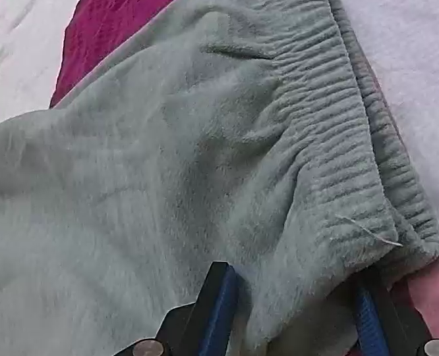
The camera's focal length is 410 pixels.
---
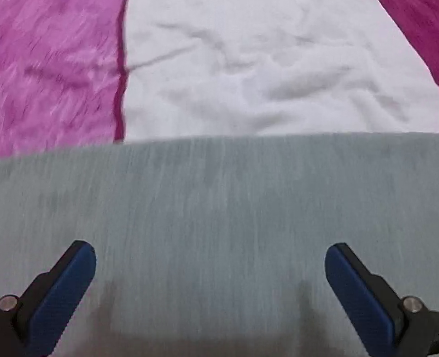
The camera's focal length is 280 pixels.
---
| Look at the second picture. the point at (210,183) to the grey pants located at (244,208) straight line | 0.027 meters |
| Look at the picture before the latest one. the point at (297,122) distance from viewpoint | 0.119 meters |
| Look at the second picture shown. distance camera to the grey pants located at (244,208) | 0.166 meters |
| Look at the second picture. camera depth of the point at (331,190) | 0.166 meters |
